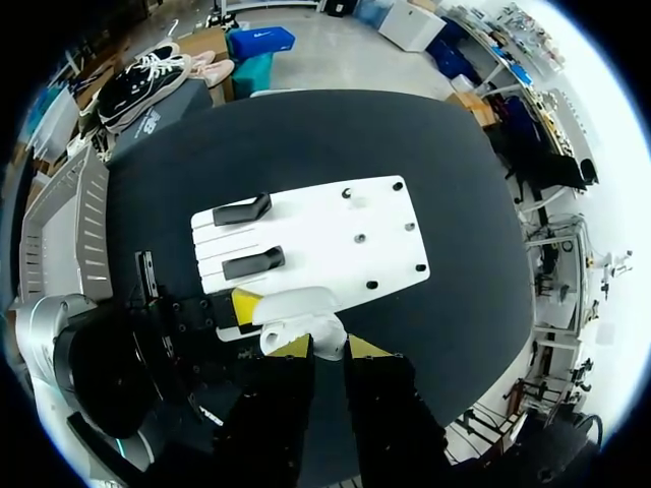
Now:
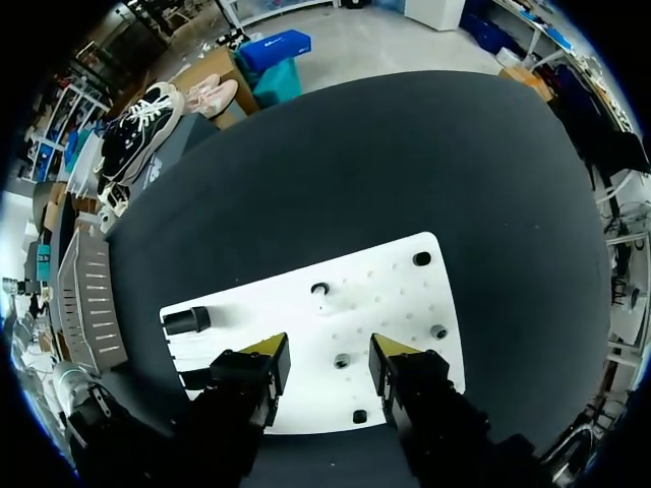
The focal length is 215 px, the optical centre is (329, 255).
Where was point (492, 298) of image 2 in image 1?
[435, 218]
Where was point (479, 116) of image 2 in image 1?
[429, 125]
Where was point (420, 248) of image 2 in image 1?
[396, 182]
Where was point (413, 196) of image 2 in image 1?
[390, 159]
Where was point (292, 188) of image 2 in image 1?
[324, 141]
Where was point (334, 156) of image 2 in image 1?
[348, 129]
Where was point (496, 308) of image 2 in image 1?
[438, 225]
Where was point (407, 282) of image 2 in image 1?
[391, 198]
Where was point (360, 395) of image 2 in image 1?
[370, 268]
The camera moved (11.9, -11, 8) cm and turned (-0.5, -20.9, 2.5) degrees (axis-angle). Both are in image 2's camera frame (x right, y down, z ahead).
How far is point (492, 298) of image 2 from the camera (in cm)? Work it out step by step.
Match in image 1: (435, 218)
Lens distortion: too large to triangulate
Depth ≈ 15.2 cm
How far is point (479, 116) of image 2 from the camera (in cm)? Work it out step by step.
Match in image 1: (429, 125)
Lens distortion: too large to triangulate
Depth ≈ 16.6 cm
